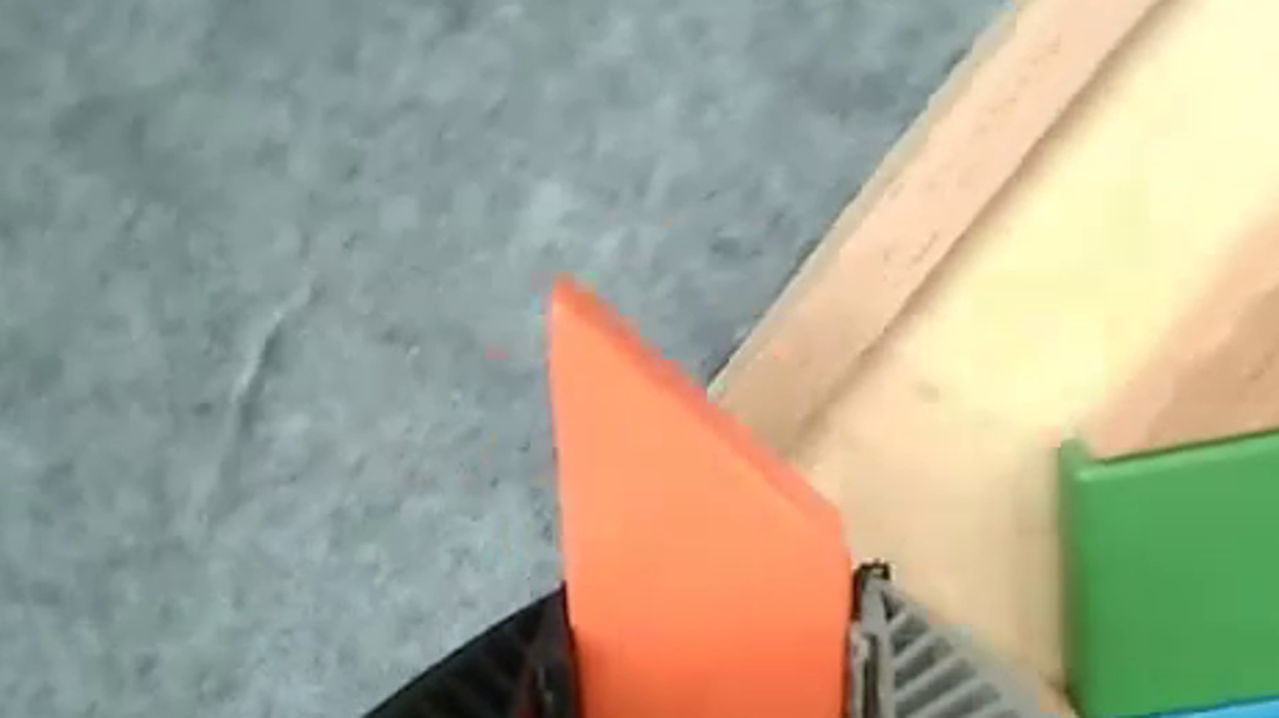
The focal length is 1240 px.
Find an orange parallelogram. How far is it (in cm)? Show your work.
Location: (708, 573)
Edge pixels: (574, 628), (849, 608)
Apparent size = √((849 - 574)² + (628 - 608)²) = 276 px
True size ≈ 2.7 cm
Distance = focal length · true size / apparent size = 1240 · 2.7 / 276 = 12.1 cm
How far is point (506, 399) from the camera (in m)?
0.146
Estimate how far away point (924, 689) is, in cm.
10.5
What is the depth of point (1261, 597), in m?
0.142
